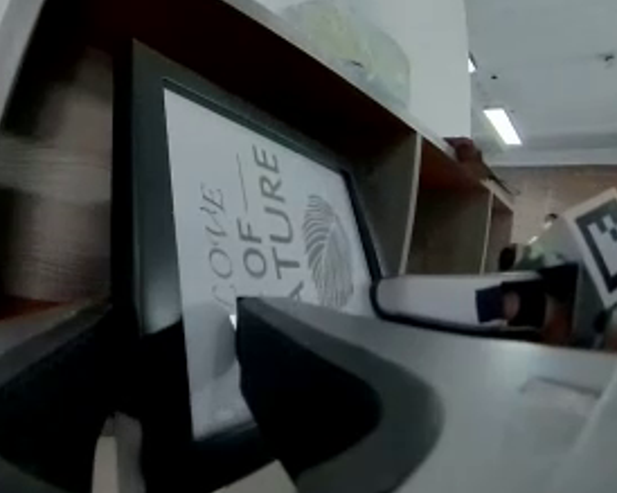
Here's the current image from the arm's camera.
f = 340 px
Given the surface at (226, 149) and the surface at (176, 329), the farther one from the lens is the surface at (226, 149).
The surface at (28, 271) appears at a camera distance of eight inches.
The camera depth at the surface at (179, 280) is four inches.
Comparing how far the surface at (293, 325) and the surface at (309, 154) are from the camera, the nearer is the surface at (293, 325).
The surface at (309, 154) lies at a distance from the surface at (176, 329) of about four inches.
The surface at (338, 187) has a depth from the camera of eight inches.
From the surface at (293, 325) to the surface at (226, 149) it is three inches.
